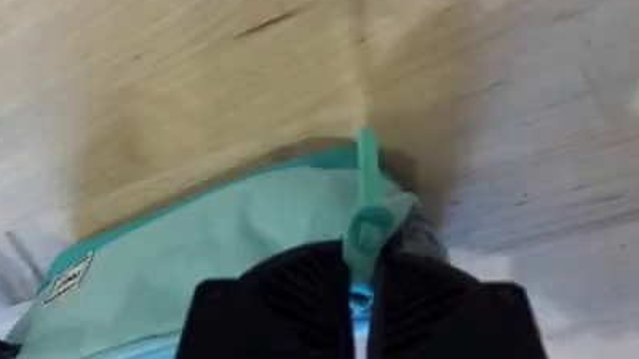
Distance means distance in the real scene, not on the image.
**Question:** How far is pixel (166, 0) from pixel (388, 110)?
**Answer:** 11.5 centimeters

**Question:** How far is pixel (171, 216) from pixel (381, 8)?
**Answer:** 13.3 centimeters

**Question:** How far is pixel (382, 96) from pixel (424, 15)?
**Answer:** 3.9 centimeters

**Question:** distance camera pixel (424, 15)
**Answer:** 24.2 centimeters

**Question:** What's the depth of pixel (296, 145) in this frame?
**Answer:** 28.1 centimeters

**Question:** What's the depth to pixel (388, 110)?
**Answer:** 26.0 centimeters

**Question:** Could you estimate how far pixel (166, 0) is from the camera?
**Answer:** 27.8 centimeters

